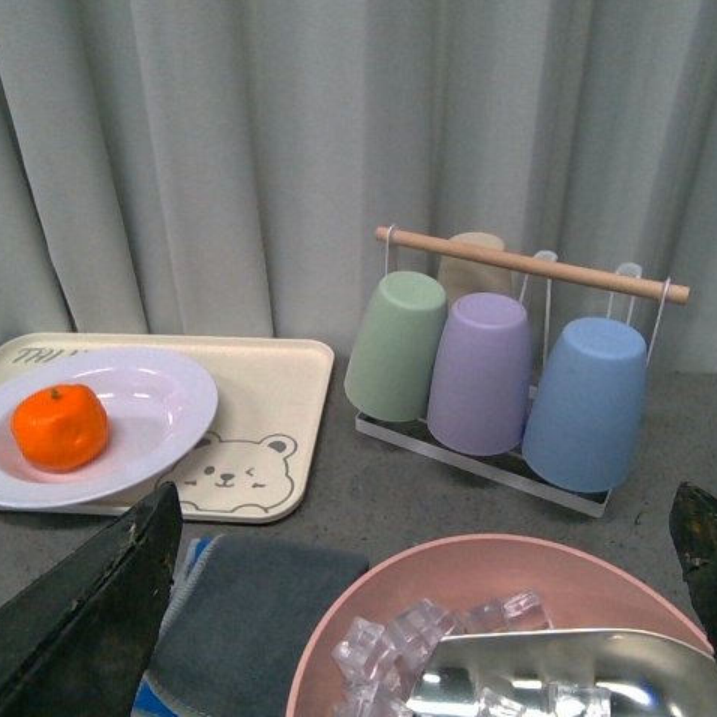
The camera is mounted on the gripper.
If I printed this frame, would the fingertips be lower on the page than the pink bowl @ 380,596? No.
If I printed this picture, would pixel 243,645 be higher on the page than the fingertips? No.
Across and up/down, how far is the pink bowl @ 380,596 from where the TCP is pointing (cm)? Left 0.1 cm, down 18.7 cm.
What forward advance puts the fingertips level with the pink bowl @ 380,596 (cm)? 13.0 cm.
